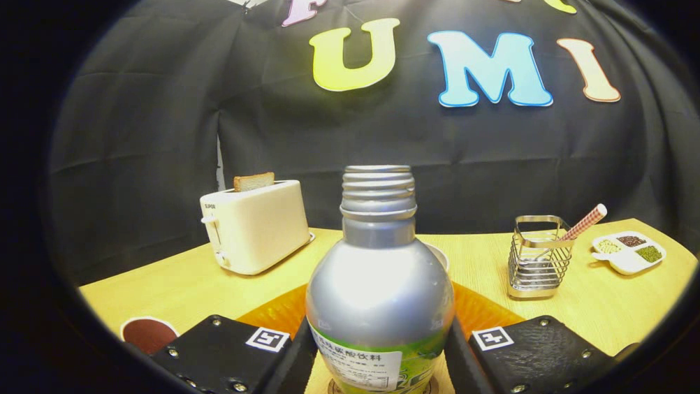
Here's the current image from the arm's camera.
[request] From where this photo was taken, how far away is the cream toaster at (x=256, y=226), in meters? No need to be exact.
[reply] 0.38
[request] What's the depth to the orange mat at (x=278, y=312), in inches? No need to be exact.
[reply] 4
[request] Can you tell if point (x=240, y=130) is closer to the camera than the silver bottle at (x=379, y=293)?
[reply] No.
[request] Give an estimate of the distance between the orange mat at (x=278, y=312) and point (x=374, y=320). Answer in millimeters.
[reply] 56
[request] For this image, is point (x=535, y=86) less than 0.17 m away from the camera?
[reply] No.
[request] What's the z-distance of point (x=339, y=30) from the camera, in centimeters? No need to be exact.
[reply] 59
